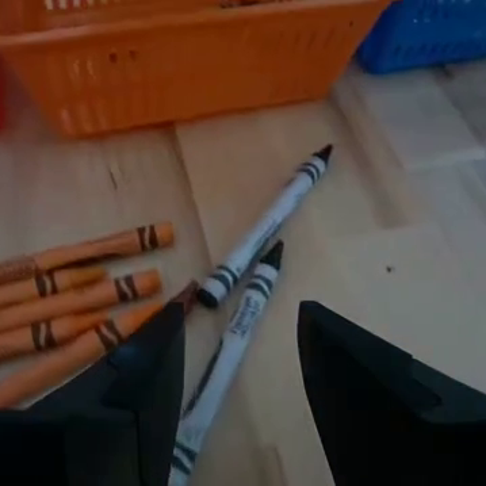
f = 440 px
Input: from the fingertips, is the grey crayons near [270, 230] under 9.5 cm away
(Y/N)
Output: Y
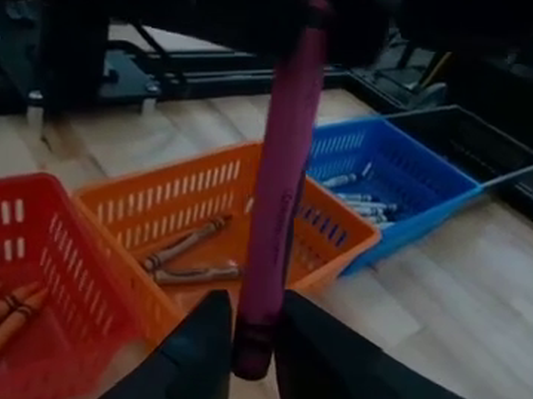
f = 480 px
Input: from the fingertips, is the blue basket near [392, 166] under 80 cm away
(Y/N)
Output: Y
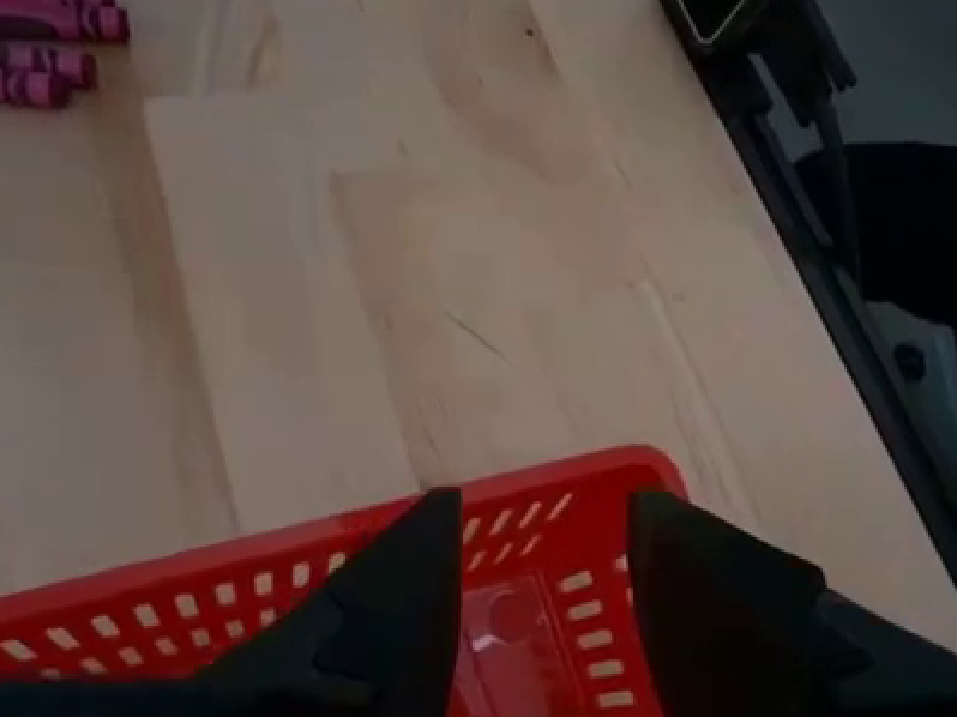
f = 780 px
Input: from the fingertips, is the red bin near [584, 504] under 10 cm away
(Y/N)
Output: Y
